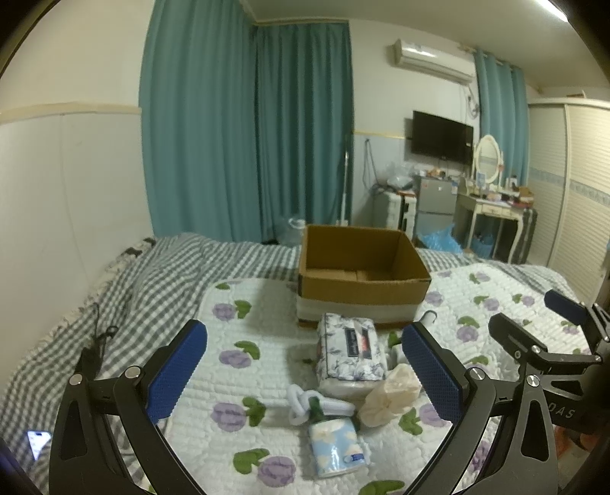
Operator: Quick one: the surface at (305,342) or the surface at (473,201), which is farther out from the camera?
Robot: The surface at (473,201).
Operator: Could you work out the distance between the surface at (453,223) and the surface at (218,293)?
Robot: About 2284 mm.
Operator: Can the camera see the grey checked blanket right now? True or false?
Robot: True.
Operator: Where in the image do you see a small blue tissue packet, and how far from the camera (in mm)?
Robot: (335,447), 194 mm
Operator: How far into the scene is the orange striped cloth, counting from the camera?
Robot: I can't spot any orange striped cloth.
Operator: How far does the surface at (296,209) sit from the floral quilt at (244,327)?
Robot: About 2025 mm.
